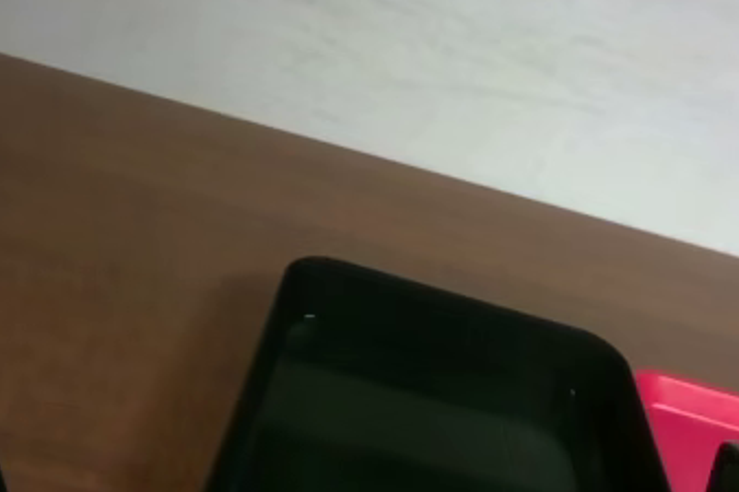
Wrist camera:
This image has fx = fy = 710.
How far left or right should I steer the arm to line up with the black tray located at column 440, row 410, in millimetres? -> 41 mm to the right.
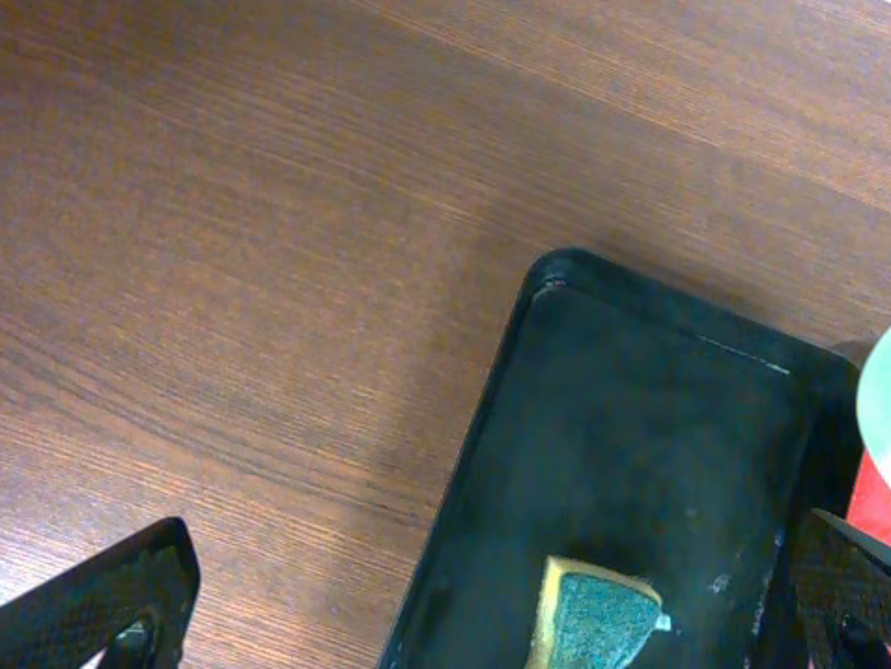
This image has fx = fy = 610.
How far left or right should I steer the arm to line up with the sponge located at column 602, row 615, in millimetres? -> 49 mm to the right.
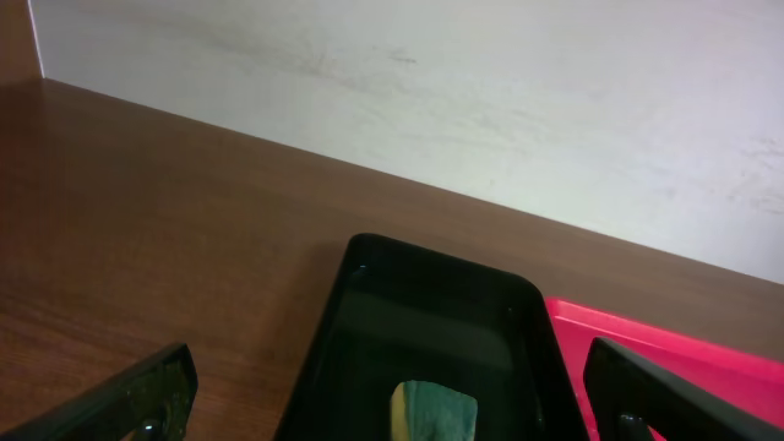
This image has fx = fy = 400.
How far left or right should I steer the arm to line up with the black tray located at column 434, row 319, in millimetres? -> 38 mm to the right.
